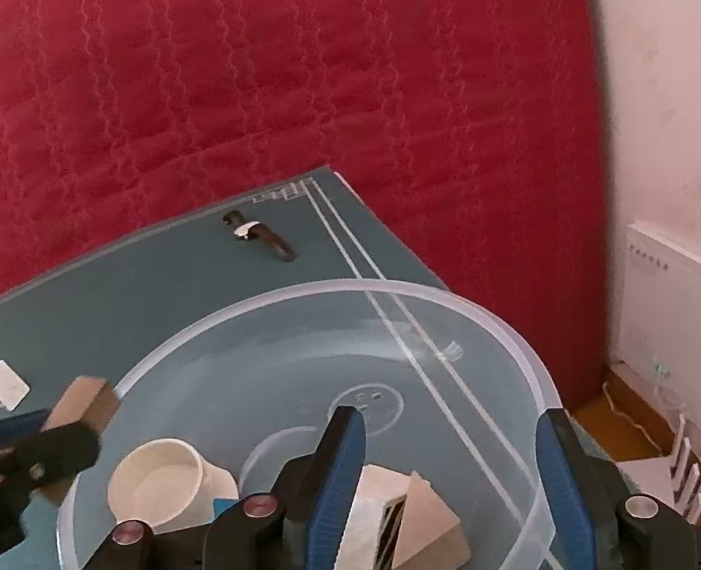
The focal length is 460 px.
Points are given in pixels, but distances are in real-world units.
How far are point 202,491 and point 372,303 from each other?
135mm

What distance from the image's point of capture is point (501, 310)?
793 millimetres

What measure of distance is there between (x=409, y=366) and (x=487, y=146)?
0.536 metres

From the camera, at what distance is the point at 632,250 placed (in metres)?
0.733

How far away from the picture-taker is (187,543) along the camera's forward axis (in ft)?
0.247

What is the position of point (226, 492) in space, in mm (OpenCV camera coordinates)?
(-56, 85, 176)

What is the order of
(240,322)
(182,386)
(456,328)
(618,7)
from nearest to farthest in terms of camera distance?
(456,328) < (182,386) < (240,322) < (618,7)

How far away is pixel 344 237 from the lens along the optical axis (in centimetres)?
40.5

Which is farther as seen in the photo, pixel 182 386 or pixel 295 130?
pixel 295 130

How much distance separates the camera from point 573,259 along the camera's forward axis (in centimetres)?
79.2

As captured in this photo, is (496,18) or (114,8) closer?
(114,8)

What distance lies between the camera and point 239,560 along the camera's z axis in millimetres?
65

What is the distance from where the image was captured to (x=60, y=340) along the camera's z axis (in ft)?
1.253

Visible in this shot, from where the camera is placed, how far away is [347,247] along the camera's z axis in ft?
1.266

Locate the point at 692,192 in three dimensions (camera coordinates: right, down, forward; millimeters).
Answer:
(516, -151, 555)

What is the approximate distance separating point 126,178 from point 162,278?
0.250m

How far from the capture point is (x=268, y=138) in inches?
24.01

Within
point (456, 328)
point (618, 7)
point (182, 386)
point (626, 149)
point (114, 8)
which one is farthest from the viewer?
point (626, 149)

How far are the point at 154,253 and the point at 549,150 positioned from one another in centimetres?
61.7

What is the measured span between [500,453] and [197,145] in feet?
1.856

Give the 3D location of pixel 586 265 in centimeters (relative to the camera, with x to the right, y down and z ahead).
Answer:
(45.1, -4.0, 80.5)

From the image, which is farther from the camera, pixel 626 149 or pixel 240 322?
pixel 626 149

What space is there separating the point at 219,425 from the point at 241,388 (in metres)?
0.027
